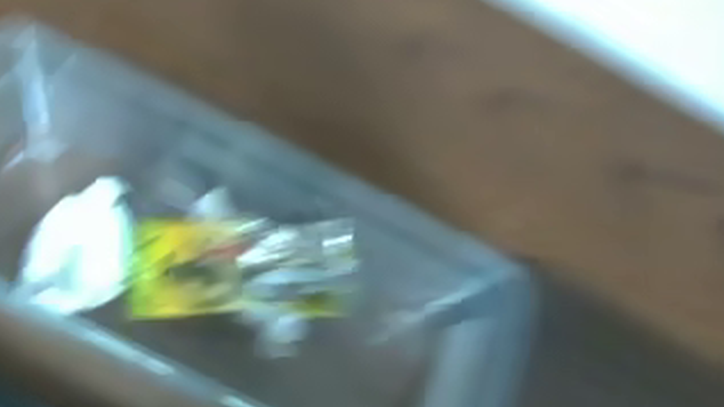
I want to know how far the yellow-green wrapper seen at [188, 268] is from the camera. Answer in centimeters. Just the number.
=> 41.0
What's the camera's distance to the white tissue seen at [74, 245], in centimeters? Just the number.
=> 39.4
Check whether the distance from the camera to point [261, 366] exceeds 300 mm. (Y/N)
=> Y
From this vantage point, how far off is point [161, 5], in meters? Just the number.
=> 0.519
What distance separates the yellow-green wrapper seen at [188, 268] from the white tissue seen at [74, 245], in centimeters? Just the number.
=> 6.4
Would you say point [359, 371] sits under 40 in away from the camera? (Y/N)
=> Y
